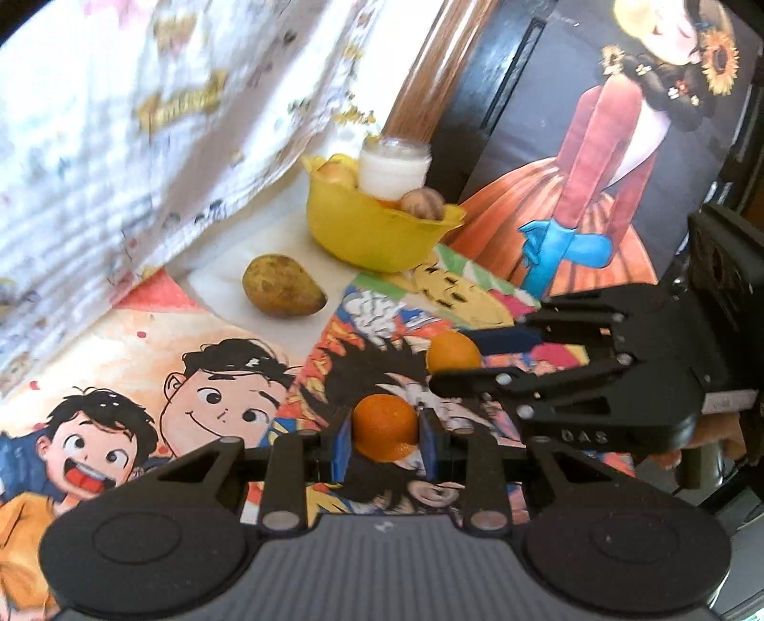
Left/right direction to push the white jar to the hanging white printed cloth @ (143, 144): left.
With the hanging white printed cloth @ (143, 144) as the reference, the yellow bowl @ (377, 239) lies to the right in the picture.
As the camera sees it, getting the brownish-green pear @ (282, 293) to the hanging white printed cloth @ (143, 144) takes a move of 38 mm to the left, 62 mm up and 143 mm back.
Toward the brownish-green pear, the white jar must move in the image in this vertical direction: down.
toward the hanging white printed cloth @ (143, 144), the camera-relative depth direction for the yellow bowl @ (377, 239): closer
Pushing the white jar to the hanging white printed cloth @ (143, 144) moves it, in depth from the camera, closer
